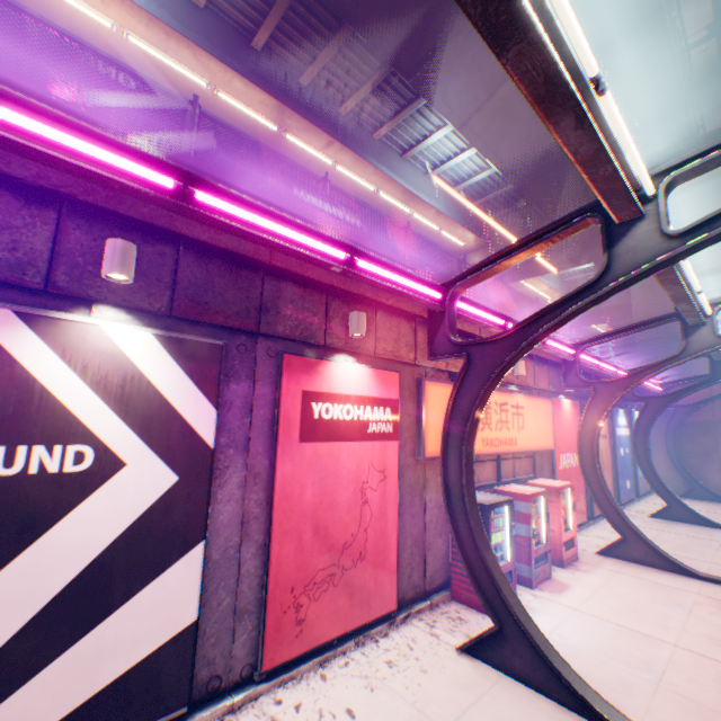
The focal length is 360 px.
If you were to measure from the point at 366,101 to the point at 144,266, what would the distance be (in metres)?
12.9

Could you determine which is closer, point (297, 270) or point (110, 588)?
point (110, 588)

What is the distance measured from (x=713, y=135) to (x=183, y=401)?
20934mm

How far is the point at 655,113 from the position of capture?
13539mm

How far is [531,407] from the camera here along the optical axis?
1081 centimetres

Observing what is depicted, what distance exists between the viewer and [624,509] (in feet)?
53.5

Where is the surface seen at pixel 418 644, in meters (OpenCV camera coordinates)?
(0.95, 4.66, 5.91)

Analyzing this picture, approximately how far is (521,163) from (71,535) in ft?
56.1

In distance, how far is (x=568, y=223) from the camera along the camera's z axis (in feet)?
18.0

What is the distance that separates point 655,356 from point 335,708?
2657 cm

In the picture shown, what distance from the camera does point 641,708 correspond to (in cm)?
471

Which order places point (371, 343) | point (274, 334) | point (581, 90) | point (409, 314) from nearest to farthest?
point (581, 90)
point (274, 334)
point (371, 343)
point (409, 314)

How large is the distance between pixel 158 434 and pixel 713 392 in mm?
27769

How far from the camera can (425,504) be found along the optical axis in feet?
24.8

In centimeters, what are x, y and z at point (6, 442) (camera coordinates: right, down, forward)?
(-332, 77, 338)

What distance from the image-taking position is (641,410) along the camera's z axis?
52.0 feet

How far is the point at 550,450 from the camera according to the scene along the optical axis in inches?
451

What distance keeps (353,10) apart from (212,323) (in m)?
9.59

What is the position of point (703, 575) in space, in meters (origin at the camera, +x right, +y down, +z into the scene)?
(8.38, 5.24, 8.80)

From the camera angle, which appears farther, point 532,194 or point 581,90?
point 532,194

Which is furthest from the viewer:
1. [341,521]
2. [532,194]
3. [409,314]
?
[532,194]

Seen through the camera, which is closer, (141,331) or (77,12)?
(141,331)

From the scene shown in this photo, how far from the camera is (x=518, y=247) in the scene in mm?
6016
